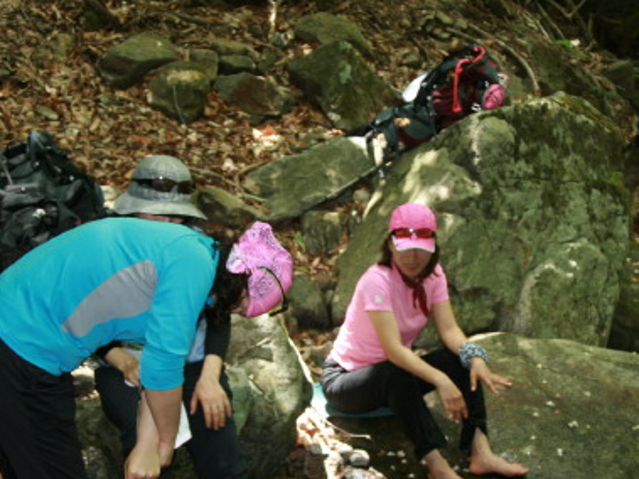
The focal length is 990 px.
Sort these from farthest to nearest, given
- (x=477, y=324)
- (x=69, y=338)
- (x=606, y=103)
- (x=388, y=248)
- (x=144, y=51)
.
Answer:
1. (x=606, y=103)
2. (x=144, y=51)
3. (x=477, y=324)
4. (x=388, y=248)
5. (x=69, y=338)

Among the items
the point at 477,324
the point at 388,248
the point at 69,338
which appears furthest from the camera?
the point at 477,324

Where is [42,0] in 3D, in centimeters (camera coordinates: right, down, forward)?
(-248, -214, 921)

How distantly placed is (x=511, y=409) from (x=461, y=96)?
9.89ft

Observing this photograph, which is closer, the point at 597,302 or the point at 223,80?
the point at 597,302

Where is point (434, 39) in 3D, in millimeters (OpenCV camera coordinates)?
(1225, -2122, 10592)

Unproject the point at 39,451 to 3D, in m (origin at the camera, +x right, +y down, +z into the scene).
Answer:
(-0.99, 0.75, 3.53)

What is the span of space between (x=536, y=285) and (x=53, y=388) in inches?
173

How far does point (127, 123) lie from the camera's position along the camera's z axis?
8352 mm

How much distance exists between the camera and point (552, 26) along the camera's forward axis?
1185cm

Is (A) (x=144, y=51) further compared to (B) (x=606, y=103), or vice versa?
(B) (x=606, y=103)

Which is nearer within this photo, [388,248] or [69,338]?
[69,338]

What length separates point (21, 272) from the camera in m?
3.52

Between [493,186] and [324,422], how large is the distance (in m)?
2.46

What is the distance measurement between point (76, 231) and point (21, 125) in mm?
4715

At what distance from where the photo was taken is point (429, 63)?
33.3ft

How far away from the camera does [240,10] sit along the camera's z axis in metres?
10.1

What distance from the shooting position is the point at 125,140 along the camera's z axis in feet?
26.7

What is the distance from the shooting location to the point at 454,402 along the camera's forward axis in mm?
5117

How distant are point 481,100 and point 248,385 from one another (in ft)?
12.4

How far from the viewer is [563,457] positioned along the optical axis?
542 cm

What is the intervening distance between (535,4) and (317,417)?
7.72 m

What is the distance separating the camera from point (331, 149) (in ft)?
27.2
